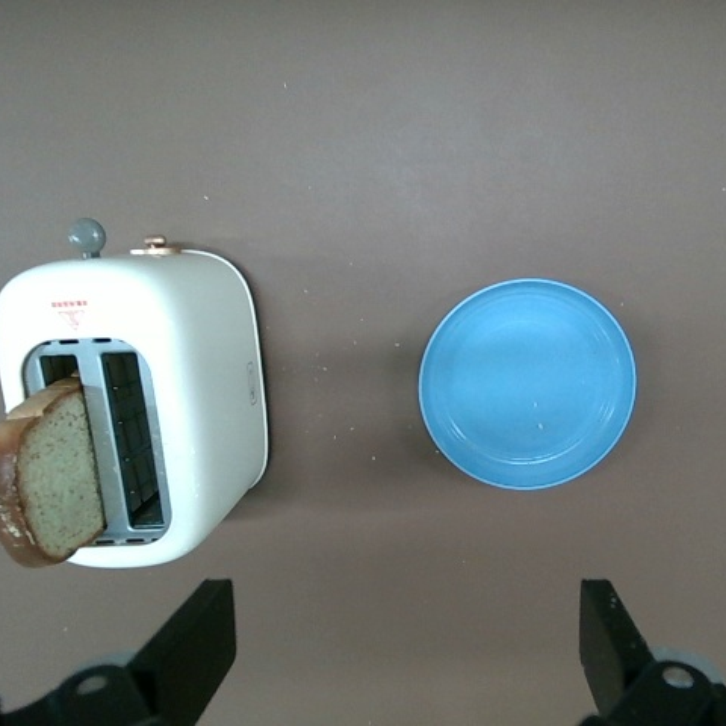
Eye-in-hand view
Where's the bread near (40,475) relative to the claw, left or right? Use a full sentence.
Answer:
To reach the bread near (40,475), the hand has to go left.
how far to the blue plate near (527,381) from the fingertips
Give it in millimeters. A rough figure will do. Use a full sentence.
Answer:
The blue plate sits 400mm from the gripper's fingertips.
Is the fingertip distance to the toaster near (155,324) shorter than 700mm? Answer yes or no.
Answer:
yes
tcp to the bread near (40,475) along the approach axis, how far
Give it in millimeters. A rough figure will do. Use a full sentence.
Answer:
The along-axis distance from the fingertips to the bread near (40,475) works out to 191mm.
